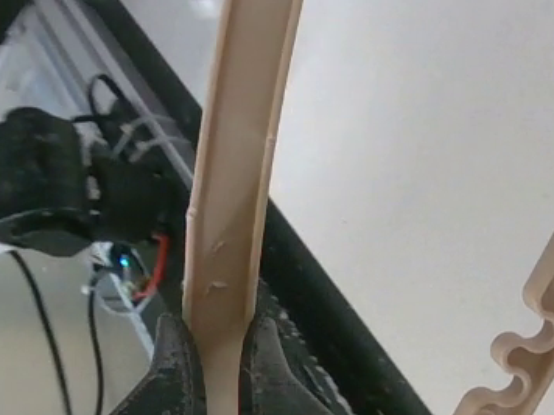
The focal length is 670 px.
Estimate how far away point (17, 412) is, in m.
0.689
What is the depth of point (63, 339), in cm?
62.7
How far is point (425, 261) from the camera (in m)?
0.365
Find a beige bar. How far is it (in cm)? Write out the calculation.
Pixel: (243, 146)
Endpoints: (192, 190), (266, 200)
Span in the image = √((266 − 192)² + (200 − 190)²) = 75 px
Physical span ≈ 1.5 cm
Distance from the camera = focal length × physical span ÷ span in the image = 670 × 1.5 ÷ 75 = 13.4 cm
